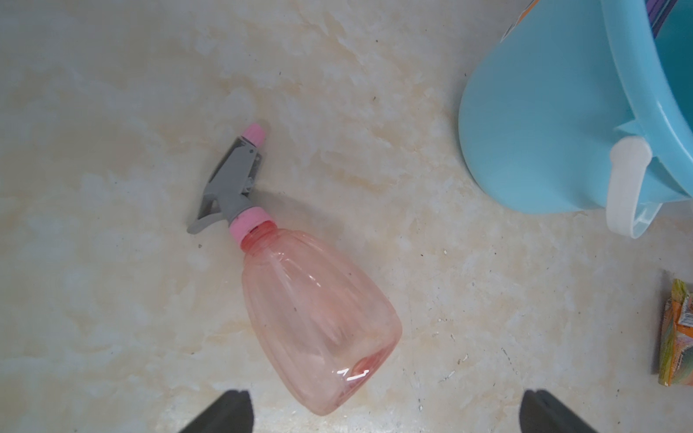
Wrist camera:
How far is the spot at (x=355, y=325) from where the picture was taken, in m? Answer: 0.182 metres
How much deeper does the spot at (x=670, y=296) sit in the image than the translucent pink spray bottle located at (x=316, y=318), in m? Answer: 0.185 metres
From where the camera stands, is the spot at (x=574, y=218) or the spot at (x=400, y=377) closer? Answer: The spot at (x=400, y=377)
What is the distance between the camera and the spot at (x=407, y=197), in m? Answer: 0.282 metres
What is the distance between the camera and the spot at (x=121, y=413), in m? Answer: 0.213 metres
What's the z-distance of the spot at (x=263, y=19) from the camera, in m? Answer: 0.269 metres
